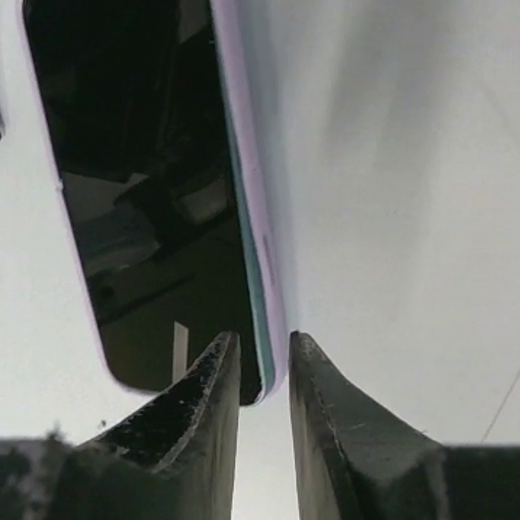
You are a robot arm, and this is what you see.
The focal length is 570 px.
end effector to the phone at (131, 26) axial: 0.088m
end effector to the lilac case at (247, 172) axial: 0.059m
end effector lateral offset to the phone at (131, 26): left 0.039m
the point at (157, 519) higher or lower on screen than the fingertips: lower
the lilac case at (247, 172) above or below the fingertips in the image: above
